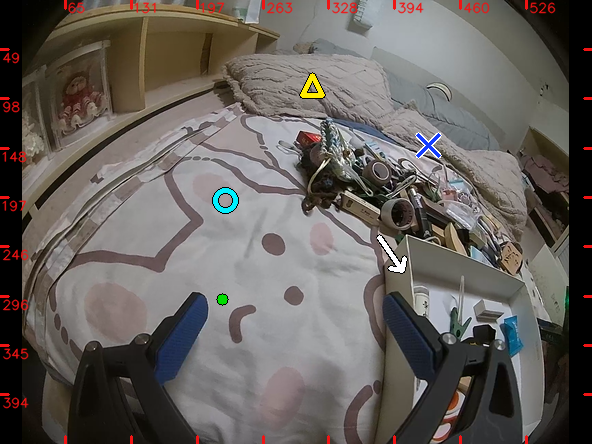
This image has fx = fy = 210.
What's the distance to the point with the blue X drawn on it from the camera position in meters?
0.532
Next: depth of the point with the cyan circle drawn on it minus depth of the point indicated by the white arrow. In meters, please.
0.040
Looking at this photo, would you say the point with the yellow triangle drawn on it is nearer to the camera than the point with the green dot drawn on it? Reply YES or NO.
NO.
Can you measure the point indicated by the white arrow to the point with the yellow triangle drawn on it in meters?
0.572
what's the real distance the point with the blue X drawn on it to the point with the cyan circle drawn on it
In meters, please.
0.647
